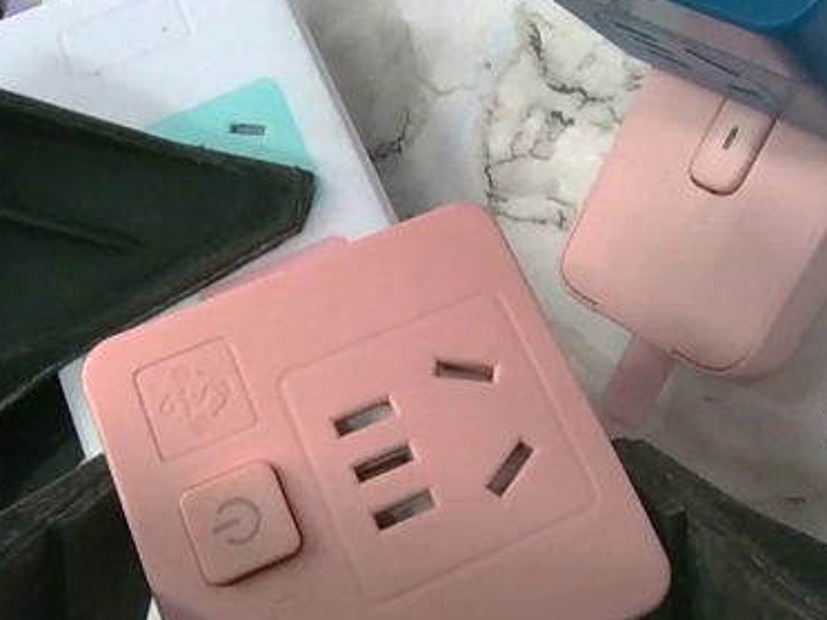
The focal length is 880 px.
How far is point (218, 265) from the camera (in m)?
0.176
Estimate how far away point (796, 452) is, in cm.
16.8
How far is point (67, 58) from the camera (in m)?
0.201
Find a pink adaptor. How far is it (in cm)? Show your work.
Location: (383, 510)
Edges: (152, 583), (579, 388)
Apparent size = √((579 − 152)² + (583 − 388)²) = 469 px
Actual size ≈ 5.8 cm
Distance from the camera = focal length × actual size / apparent size = 880 × 5.8 / 469 = 10.9 cm
